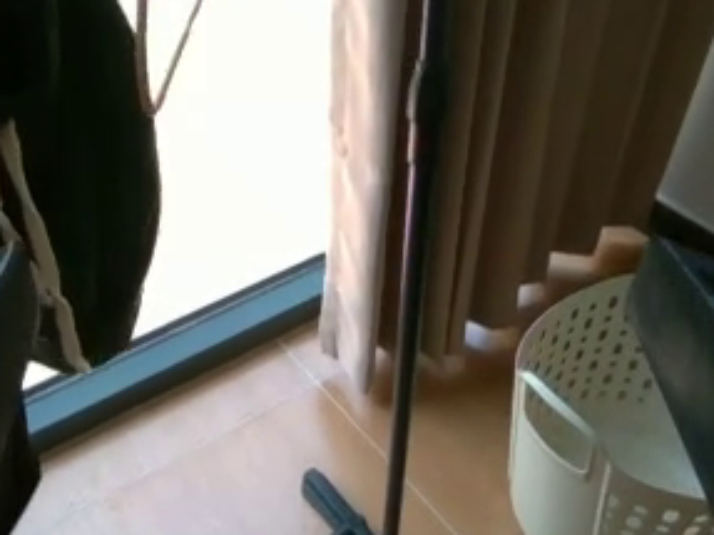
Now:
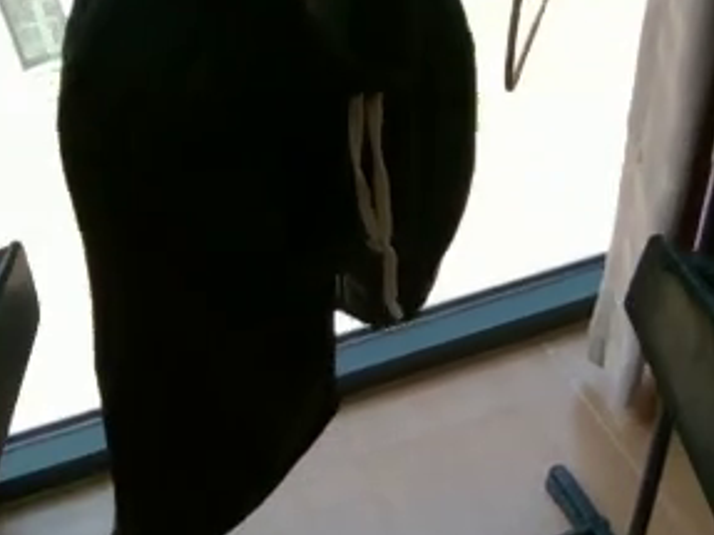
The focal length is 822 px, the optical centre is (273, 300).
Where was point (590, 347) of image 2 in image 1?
[323, 342]
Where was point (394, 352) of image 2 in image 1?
[133, 378]
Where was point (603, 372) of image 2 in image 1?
[339, 365]
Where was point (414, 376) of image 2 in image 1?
[158, 400]
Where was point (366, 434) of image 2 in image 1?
[115, 469]
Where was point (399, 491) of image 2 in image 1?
[156, 526]
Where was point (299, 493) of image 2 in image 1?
out of view
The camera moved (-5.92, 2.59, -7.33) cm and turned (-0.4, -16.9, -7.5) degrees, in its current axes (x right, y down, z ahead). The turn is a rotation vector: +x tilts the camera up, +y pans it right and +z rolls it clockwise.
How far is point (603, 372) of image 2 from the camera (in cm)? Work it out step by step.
Same point in image 1: (339, 365)
Lens distortion: small
Without the rotation = (339, 365) rotated by (0.4, 16.9, 7.5) degrees = (586, 389)
Shift in x = 586 - 603 = -17 px
Pixels from centre = 586 - 273 = 313 px
Depth = (focal length × move right - pixels from centre × move ahead) / shift = (822 × (-5.92) - 313 × (-7.33)) / (-17) = (-4866.24 - (-2294.29)) / (-17) = -2571.95 / (-17) = 151.3 cm
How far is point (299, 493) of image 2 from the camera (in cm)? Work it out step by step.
Same point in image 1: out of view, so can't triangulate
Depth ≈ 143.1 cm
